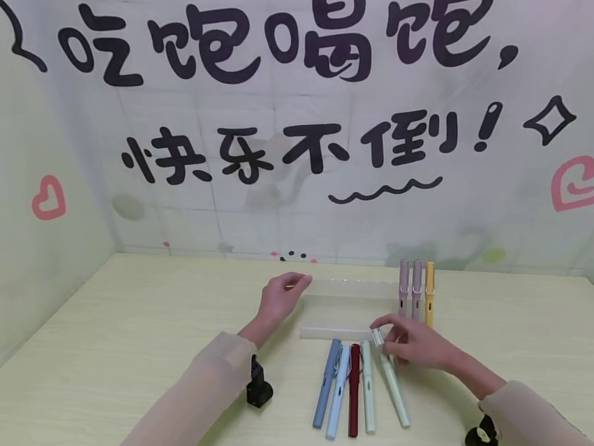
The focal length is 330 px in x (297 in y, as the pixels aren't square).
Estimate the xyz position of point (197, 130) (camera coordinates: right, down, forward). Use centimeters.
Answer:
(-16.1, -16.7, 55.1)

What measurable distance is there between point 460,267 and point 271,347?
0.43 meters

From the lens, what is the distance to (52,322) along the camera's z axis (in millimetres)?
583

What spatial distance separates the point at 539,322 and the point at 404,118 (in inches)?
18.07

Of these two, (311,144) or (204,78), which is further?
(311,144)

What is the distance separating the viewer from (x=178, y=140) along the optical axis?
0.56 metres

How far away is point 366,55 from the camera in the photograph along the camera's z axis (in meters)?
0.46

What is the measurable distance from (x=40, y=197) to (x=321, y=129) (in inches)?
17.79

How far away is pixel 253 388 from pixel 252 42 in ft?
1.67

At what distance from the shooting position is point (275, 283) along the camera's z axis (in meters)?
0.54

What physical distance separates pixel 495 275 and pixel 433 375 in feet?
1.10

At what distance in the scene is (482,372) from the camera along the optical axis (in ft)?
1.26

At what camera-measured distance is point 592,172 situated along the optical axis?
53.5 centimetres

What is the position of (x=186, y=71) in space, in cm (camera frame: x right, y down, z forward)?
(-16.0, -24.3, 49.2)

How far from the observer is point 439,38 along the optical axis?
43.5cm

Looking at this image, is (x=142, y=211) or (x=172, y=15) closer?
(x=172, y=15)

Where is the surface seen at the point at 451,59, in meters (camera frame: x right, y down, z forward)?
(0.219, -0.255, 0.454)

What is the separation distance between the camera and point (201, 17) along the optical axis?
448 millimetres

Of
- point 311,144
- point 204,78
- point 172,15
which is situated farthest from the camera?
point 311,144

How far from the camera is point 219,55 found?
0.47 metres

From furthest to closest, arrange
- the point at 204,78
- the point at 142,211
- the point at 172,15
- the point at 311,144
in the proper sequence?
the point at 142,211 → the point at 311,144 → the point at 204,78 → the point at 172,15

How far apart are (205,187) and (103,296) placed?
288 millimetres

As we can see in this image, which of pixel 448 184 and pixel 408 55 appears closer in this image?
pixel 408 55
